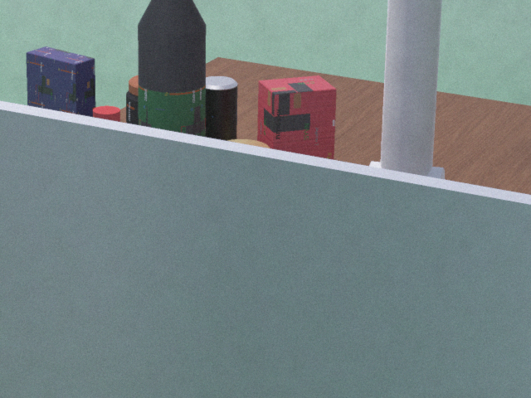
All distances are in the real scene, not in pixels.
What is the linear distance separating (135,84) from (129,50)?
235.2cm

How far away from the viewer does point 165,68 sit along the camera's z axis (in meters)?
2.18

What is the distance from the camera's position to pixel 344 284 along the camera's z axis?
1.38 metres

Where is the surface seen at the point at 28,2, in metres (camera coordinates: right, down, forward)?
(-0.646, -0.535, 4.663)

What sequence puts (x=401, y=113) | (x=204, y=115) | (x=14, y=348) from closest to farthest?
1. (x=14, y=348)
2. (x=401, y=113)
3. (x=204, y=115)

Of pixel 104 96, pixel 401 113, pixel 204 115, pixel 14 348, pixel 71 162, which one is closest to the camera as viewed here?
pixel 71 162

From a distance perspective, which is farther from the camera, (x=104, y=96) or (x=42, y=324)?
(x=104, y=96)

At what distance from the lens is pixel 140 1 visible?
4651 mm

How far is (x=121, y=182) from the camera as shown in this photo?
144.0 centimetres

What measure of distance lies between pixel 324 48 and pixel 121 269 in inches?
128.32

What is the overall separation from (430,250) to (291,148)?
86.7 centimetres

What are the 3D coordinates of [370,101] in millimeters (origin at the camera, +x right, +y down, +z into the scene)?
(165, -153, 2685)

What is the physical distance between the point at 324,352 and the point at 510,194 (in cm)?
21.6

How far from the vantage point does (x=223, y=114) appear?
7.566 ft

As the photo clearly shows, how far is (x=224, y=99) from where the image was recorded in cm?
229.8

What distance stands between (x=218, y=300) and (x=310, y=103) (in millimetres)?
775

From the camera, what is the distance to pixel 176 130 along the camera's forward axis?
2.21 metres

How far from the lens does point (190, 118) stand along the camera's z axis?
221.3 centimetres

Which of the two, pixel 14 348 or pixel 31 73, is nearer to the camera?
pixel 14 348

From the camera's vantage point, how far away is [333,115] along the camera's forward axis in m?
2.19

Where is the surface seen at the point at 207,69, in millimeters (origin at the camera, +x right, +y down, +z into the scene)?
(-95, -215, 2832)

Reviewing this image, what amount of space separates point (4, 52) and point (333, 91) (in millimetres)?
2674

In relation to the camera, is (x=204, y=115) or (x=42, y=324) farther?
(x=204, y=115)
